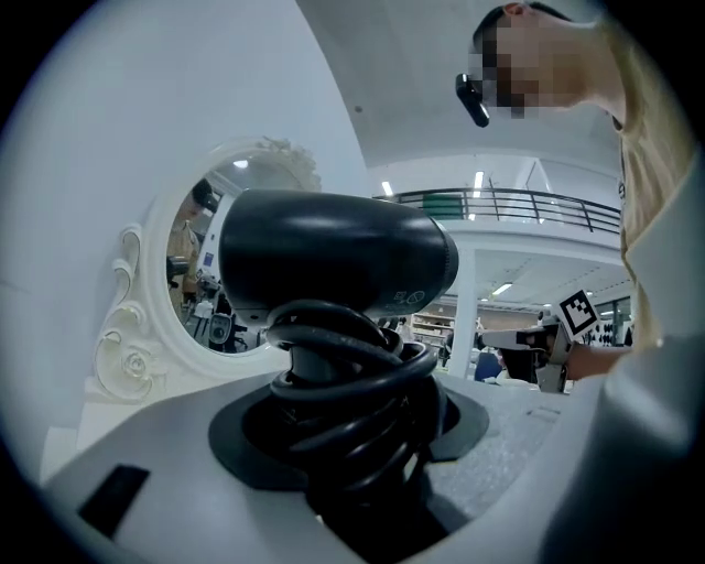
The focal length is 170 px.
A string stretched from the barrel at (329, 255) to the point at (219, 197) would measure 42.4 centimeters.
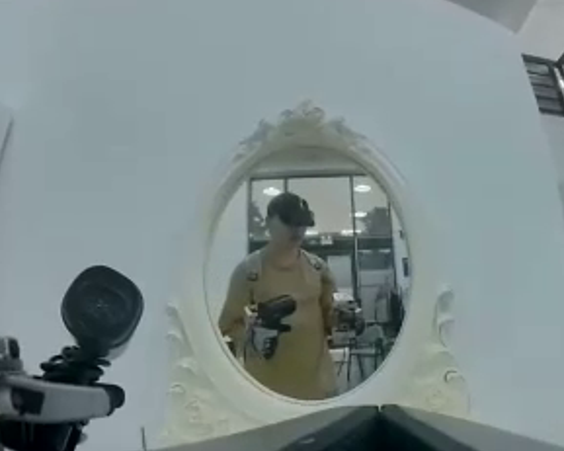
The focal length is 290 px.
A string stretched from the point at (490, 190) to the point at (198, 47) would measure 90.6 centimeters.
